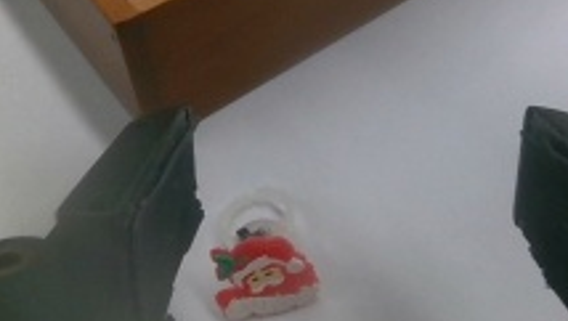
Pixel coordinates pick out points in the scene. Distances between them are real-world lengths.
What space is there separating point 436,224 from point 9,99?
0.138 meters

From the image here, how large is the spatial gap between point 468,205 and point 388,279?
33 mm

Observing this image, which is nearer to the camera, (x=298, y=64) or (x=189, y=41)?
(x=189, y=41)

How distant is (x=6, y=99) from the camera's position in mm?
186

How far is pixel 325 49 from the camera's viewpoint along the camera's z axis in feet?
0.644

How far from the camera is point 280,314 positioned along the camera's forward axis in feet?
0.482

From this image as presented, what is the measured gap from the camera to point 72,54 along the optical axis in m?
0.196

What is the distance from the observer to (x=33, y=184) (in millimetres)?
169

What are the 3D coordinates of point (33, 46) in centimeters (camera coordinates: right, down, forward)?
(-8.6, -3.9, 19.9)

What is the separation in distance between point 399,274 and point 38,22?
15.1cm

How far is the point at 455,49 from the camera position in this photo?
0.195 meters

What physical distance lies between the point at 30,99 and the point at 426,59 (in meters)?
0.130

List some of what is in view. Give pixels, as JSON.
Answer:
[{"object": "small red-and-white Santa ring", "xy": [264, 271]}]

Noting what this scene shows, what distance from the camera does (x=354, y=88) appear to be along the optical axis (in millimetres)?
186

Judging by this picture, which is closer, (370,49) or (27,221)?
(27,221)

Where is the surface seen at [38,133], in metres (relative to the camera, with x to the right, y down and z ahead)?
(-0.075, -0.008, 0.179)

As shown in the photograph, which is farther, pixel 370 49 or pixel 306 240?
pixel 370 49

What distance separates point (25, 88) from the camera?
0.618 feet
